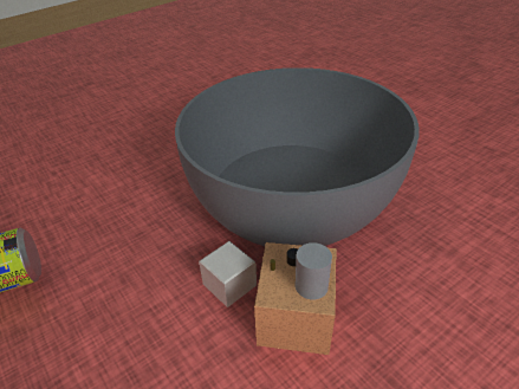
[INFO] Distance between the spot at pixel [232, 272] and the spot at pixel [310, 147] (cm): 24.1
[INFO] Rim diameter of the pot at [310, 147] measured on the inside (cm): 22.5
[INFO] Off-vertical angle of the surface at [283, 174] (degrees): 90
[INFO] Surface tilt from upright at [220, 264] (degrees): 90
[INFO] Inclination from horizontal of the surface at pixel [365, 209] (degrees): 81
